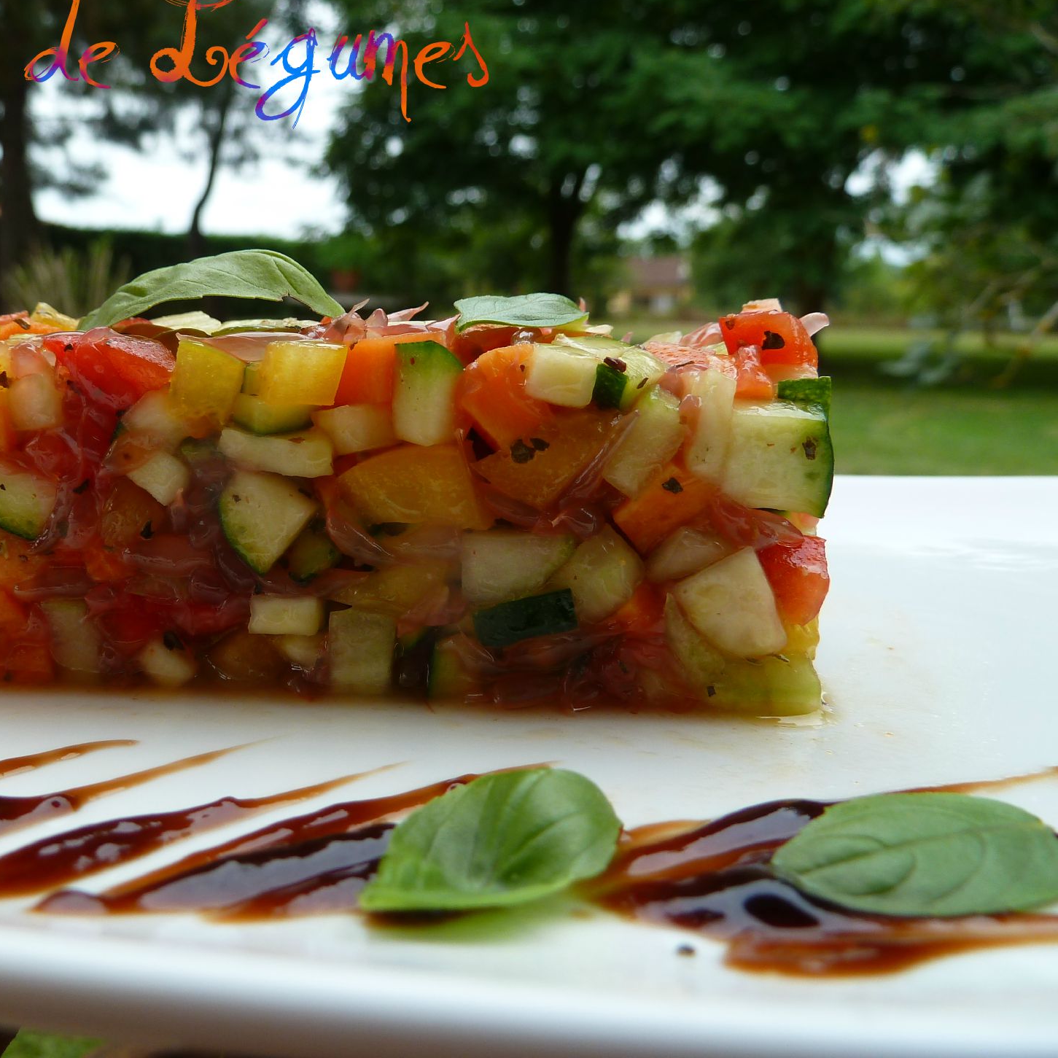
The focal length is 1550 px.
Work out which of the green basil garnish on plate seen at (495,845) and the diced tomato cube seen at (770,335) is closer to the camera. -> The green basil garnish on plate
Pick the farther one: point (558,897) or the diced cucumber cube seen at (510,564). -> The diced cucumber cube seen at (510,564)
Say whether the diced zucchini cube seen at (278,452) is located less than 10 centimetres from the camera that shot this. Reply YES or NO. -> NO
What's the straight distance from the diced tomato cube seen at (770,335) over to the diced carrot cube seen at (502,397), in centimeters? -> About 3.8 centimetres
